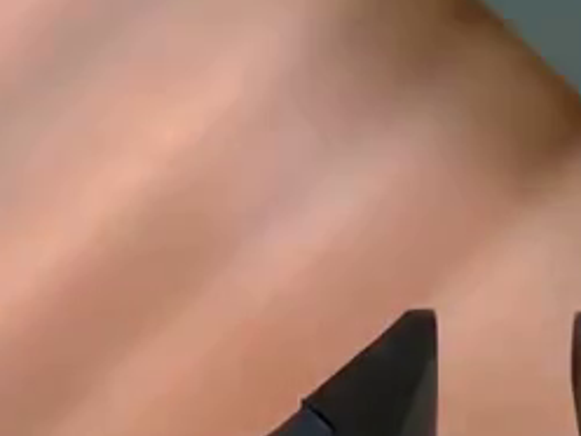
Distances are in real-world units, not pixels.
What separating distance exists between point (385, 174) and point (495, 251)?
0.037m

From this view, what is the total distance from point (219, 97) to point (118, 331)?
69 millimetres

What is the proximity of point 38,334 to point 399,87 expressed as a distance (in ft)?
0.384

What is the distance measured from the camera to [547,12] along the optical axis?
0.160 metres

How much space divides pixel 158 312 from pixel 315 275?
4.3 cm

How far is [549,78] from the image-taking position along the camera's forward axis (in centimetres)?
20.4

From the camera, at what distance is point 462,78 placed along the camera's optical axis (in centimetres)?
20.8

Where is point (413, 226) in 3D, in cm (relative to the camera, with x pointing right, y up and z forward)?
(3.4, -0.2, 20.5)

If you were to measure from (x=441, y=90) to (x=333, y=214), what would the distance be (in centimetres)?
4.6

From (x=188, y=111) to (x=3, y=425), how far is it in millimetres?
96

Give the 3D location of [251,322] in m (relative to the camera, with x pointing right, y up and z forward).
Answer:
(-0.009, -0.028, 0.209)

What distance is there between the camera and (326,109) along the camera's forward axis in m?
0.212

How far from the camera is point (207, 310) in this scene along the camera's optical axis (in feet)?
0.692

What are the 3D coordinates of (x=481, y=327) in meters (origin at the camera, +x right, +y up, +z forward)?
(0.052, -0.029, 0.200)

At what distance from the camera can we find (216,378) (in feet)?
0.685

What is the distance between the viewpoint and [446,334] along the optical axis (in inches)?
7.91

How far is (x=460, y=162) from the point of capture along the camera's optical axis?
0.674ft

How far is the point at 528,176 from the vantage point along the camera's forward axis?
20.2 cm
